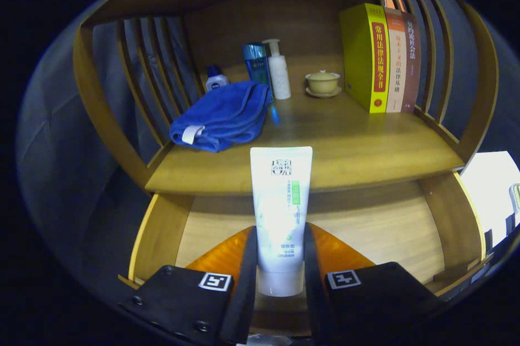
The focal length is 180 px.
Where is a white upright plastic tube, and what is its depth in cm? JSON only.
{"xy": [280, 204], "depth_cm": 12.2}
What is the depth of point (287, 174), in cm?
12.2
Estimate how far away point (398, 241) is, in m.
0.236
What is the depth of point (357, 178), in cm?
21.0
